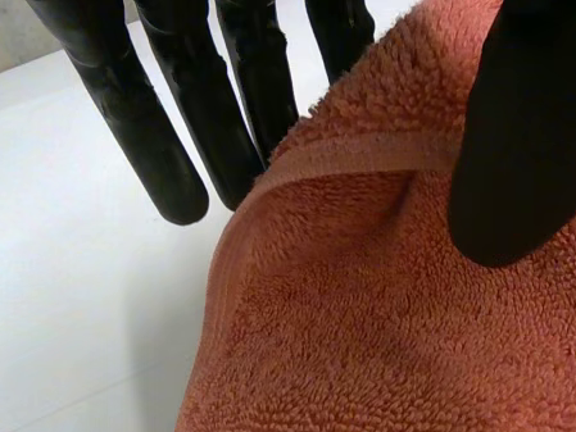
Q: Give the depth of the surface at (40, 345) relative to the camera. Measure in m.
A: 0.247 m.
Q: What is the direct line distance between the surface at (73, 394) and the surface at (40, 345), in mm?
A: 40 mm.
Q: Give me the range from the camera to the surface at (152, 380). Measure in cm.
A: 21.6 cm.
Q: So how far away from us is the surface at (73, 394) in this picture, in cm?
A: 22.0 cm.
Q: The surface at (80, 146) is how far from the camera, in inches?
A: 15.4 in.
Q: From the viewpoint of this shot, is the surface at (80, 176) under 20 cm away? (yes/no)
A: No.
